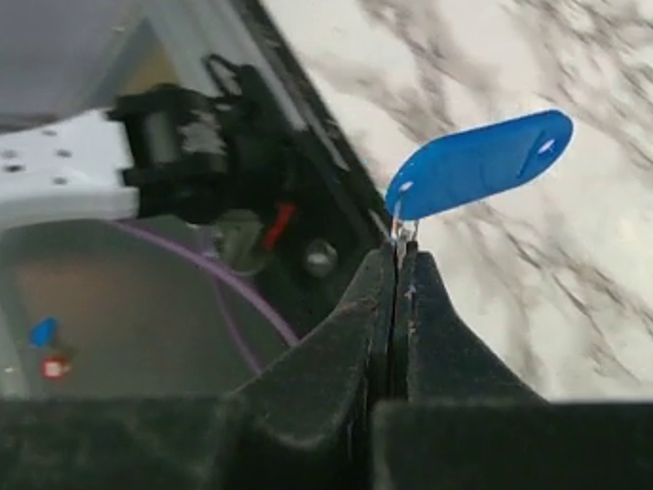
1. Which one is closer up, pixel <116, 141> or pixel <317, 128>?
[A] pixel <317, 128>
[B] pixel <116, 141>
[B] pixel <116, 141>
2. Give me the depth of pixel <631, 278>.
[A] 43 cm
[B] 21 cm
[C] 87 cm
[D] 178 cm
[A] 43 cm
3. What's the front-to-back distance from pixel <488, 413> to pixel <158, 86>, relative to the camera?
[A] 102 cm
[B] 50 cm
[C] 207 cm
[B] 50 cm
